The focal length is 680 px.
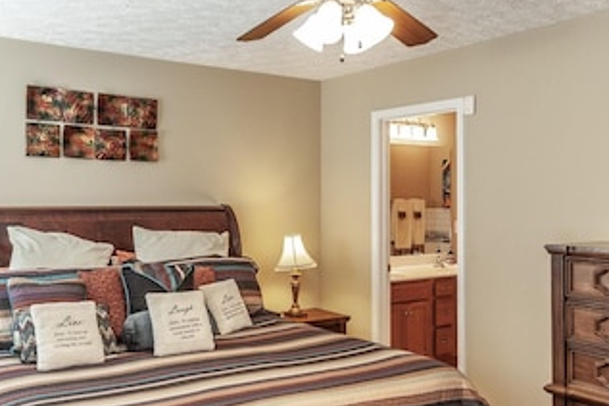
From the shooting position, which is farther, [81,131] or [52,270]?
[81,131]

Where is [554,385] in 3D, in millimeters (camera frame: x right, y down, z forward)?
(1187, 874, 3371)

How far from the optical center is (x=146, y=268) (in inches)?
134

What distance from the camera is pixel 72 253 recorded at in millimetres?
3653

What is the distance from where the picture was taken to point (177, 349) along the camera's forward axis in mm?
2977

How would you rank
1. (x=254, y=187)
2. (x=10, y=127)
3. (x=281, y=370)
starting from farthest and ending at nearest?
(x=254, y=187) > (x=10, y=127) > (x=281, y=370)

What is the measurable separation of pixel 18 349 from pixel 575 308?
253cm

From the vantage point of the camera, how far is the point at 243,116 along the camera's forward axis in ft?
16.0

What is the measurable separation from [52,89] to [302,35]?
2.18 m

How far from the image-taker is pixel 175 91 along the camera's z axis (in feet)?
14.8

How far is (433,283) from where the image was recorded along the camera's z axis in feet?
17.4

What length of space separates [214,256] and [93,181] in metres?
0.92

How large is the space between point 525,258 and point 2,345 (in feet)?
9.25

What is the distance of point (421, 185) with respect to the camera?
6.10 metres

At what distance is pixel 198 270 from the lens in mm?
3640

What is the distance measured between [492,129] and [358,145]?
1145 mm

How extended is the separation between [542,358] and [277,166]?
87.4 inches

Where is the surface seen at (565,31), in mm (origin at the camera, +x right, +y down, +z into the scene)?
(1392, -918, 3760)

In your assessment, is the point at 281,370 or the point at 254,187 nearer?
the point at 281,370

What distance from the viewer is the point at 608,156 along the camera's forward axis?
360 centimetres

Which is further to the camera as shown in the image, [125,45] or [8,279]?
[125,45]

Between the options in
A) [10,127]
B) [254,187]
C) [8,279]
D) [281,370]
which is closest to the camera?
[281,370]

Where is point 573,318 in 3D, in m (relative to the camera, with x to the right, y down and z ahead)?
(1.25, 0.54, 3.30)
